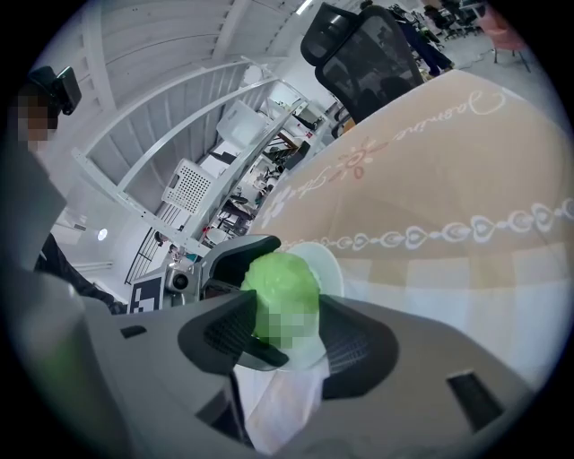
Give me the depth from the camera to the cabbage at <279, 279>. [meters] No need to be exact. 0.11 meters
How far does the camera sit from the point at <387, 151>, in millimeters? 148 millimeters
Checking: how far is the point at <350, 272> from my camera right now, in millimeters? 118 millimeters
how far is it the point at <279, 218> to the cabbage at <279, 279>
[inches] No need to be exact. 11 inches
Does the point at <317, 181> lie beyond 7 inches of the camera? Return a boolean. True
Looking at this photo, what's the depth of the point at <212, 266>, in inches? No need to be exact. 6 inches
